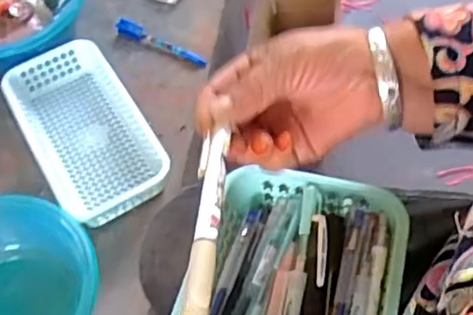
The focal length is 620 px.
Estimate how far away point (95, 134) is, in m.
0.778
